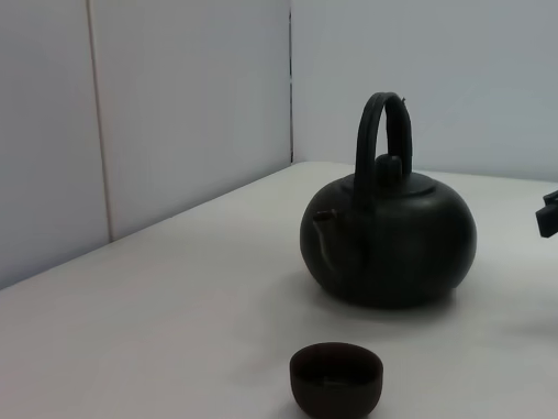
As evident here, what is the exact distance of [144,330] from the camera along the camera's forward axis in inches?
18.95

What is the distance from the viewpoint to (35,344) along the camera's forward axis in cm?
46.5

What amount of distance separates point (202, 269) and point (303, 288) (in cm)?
10.0

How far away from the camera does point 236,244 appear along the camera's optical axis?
0.66 metres

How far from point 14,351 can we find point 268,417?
19.3 centimetres

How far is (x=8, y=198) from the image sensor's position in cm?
56.0

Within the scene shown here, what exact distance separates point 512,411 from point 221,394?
0.539 feet

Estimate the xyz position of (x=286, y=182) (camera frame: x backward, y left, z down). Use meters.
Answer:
(-0.902, -0.010, -0.037)

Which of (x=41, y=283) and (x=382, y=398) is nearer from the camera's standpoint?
(x=382, y=398)

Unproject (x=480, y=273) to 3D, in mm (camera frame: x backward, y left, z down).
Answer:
(-569, -170, 54)

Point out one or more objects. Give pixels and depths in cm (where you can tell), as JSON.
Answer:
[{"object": "teacup", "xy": [335, 381]}, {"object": "teapot", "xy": [389, 234], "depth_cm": 46.8}]

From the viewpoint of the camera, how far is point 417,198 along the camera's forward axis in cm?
48.3

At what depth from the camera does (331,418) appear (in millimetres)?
357

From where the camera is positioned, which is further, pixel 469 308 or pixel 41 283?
pixel 41 283

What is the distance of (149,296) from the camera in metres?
0.54

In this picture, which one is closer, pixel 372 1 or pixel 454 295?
pixel 454 295

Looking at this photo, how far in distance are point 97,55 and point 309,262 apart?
0.29 meters

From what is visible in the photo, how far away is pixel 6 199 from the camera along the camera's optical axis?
0.56m
